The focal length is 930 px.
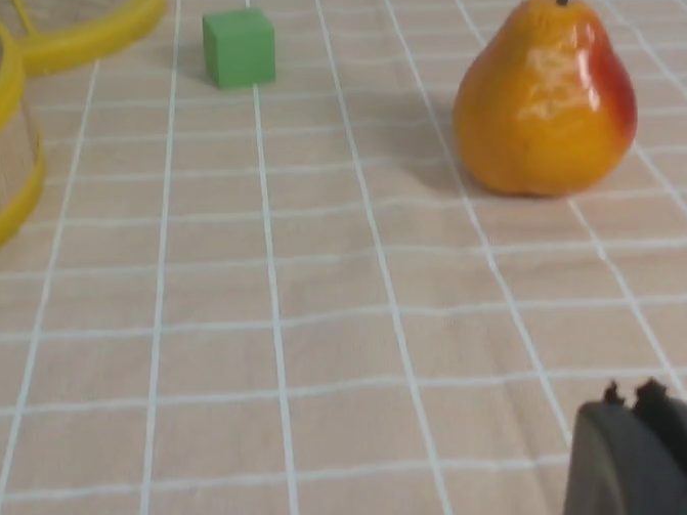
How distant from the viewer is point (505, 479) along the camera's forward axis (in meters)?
0.31

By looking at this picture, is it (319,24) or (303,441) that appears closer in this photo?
(303,441)

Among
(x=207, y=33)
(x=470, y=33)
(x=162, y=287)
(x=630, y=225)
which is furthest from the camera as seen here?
(x=470, y=33)

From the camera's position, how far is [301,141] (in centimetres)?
48.4

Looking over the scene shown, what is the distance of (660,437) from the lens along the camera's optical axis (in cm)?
10.1

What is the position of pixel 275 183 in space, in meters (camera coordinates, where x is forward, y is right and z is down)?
(0.452, -0.033, -0.036)

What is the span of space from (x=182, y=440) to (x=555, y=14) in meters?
0.23

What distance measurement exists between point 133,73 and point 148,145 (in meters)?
0.09

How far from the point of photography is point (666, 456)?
3.83 inches

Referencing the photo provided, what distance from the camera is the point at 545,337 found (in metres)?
0.37

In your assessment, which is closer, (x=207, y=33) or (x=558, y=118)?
(x=558, y=118)

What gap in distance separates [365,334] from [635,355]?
0.330 ft

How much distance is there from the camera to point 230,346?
36.0cm

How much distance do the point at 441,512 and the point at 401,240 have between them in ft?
0.48

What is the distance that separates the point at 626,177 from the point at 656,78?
0.11 m

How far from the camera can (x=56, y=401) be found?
337 millimetres

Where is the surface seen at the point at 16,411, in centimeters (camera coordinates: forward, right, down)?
(33.4, -12.0, 5.7)

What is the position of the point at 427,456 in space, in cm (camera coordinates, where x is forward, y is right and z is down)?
(31.9, 2.8, 6.7)

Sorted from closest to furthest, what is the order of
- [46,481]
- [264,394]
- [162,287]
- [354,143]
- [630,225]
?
[46,481]
[264,394]
[162,287]
[630,225]
[354,143]

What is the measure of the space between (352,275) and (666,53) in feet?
0.91

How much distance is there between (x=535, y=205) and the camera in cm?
43.6

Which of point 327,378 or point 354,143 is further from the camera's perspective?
point 354,143

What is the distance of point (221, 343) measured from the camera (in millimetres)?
363
